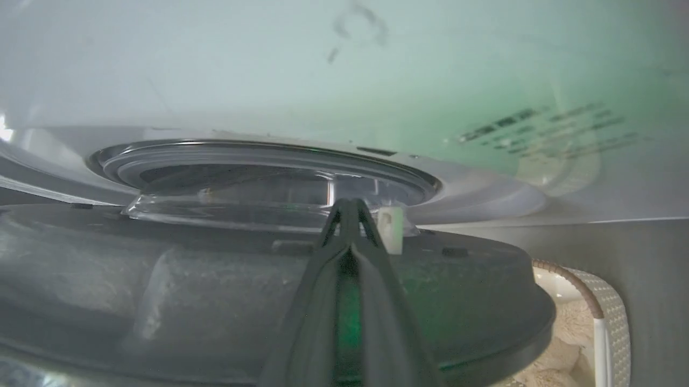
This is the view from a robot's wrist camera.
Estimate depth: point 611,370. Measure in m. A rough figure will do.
0.26 meters
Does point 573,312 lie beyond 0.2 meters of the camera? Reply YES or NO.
YES
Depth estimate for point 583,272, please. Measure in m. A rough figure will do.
0.34 meters
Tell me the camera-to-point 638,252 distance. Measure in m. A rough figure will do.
0.36 meters
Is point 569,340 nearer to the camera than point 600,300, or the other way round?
point 600,300
